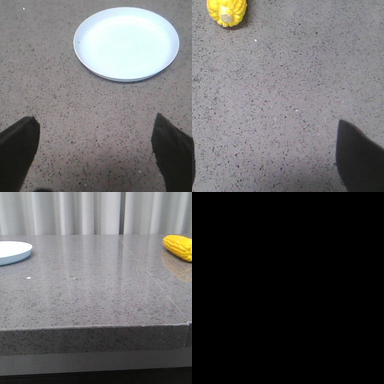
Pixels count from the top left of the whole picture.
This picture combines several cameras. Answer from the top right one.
the spot at pixel (379,48) camera depth - 0.333 m
camera depth of the spot at pixel (300,137) - 0.264 m
closest to lens, the spot at pixel (256,74) or the spot at pixel (241,170) - The spot at pixel (241,170)
the spot at pixel (371,2) z distance from camera - 0.376 m
the spot at pixel (193,56) depth from viewpoint - 0.299 m
3D distance between the spot at pixel (241,170) and the spot at pixel (193,56) - 0.153 m
measured depth of the spot at pixel (312,67) - 0.308 m
